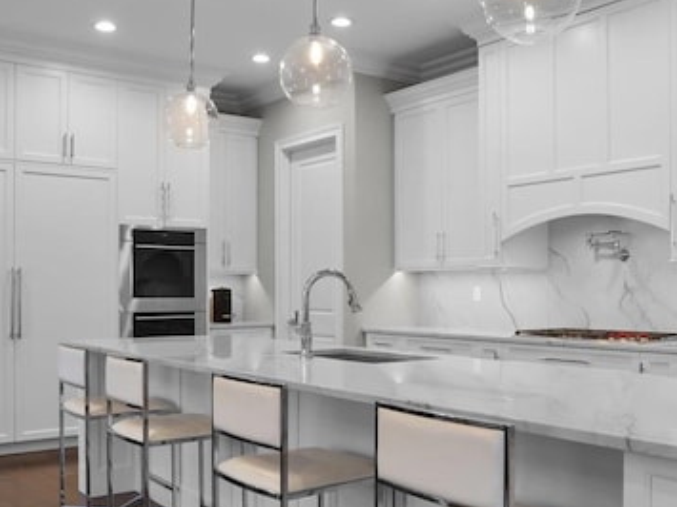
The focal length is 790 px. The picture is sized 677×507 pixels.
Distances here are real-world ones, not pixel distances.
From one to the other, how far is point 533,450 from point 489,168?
3233 millimetres

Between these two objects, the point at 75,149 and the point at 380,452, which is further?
the point at 75,149

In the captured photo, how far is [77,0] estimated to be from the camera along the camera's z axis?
5076mm

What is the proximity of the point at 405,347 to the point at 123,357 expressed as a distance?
2.50m

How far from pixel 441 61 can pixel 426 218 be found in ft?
4.13

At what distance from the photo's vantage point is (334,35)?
18.5 ft

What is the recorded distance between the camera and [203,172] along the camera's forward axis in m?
6.57

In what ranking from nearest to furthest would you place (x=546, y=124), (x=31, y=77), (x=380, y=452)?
(x=380, y=452)
(x=546, y=124)
(x=31, y=77)

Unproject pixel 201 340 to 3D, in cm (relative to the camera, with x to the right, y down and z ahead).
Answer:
(-76, 48, 440)

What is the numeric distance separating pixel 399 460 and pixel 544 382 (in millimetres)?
659

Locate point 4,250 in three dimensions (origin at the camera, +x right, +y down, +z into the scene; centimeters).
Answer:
(-235, -2, 564)

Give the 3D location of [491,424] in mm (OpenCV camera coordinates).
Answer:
(353, 394, 1797)

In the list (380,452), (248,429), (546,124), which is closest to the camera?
(380,452)

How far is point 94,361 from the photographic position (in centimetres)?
446

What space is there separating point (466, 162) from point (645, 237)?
1.46 meters

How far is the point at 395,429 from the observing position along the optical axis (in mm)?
2018

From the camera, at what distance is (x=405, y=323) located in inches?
250

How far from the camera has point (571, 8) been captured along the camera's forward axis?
2478 mm

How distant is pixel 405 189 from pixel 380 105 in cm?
72

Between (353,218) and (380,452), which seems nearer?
(380,452)

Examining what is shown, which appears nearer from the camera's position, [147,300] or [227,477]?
[227,477]

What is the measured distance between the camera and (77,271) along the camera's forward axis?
5921 mm

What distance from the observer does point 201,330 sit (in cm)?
645
